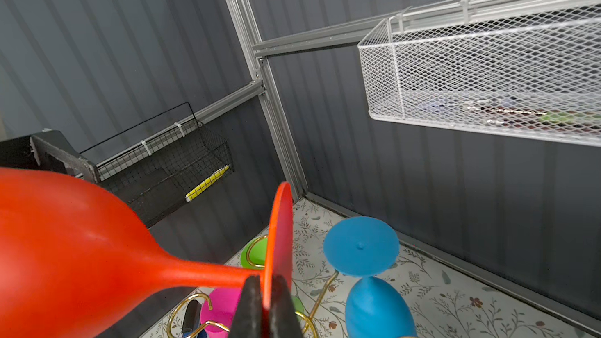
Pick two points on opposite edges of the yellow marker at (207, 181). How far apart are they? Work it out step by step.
True size ≈ 11.6 cm
Opposite edges: (185, 199), (229, 165)
Size in the image = √((229 - 185)² + (199 - 165)²) = 56 px
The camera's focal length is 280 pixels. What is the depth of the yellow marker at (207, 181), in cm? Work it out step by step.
Depth = focal length · true size / size in the image = 280 · 11.6 / 56 = 58.0 cm
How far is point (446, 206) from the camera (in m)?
0.550
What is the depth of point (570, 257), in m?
0.417
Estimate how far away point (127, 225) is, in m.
0.118
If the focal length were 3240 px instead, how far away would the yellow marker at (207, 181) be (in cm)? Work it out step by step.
Depth = focal length · true size / size in the image = 3240 · 11.6 / 56 = 671.1 cm
